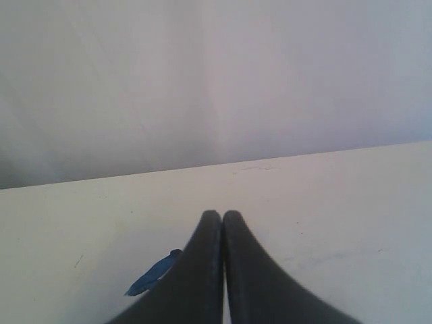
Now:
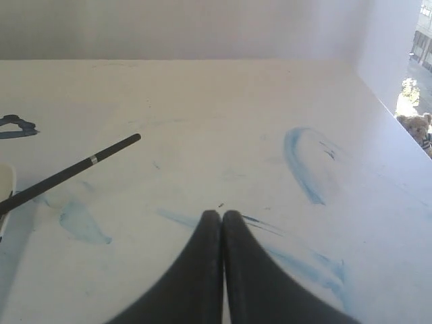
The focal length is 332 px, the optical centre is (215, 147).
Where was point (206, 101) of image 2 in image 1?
[364, 222]
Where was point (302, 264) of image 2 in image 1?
out of view
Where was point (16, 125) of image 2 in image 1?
hidden
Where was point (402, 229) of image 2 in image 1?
out of view
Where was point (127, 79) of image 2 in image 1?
[269, 192]
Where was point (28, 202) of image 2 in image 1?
out of view
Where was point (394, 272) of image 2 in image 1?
out of view
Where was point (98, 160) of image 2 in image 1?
out of view
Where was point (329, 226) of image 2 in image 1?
out of view
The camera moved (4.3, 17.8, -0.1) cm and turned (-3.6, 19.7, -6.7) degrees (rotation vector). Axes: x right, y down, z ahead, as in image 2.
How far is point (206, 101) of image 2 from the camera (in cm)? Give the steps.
Match in image 1: (364, 222)
Lens distortion: small
With the camera's turn undone = (364, 222) rotated by (3.6, -19.7, 6.7) degrees = (233, 204)
Disparity in y = 204 - 101 = 103 px
Pixels from centre = 204 - 147 = 57 px
Depth = (focal length · move down - pixels from centre · move ahead) / disparity = (332 · 17.8 - 57 · (-0.1)) / 103 = (5909.6 - (-5.7)) / 103 = 5915.3 / 103 = 57.4 cm
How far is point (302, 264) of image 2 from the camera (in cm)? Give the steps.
Match in image 1: out of view, so can't triangulate
Estimated depth ≈ 29.9 cm
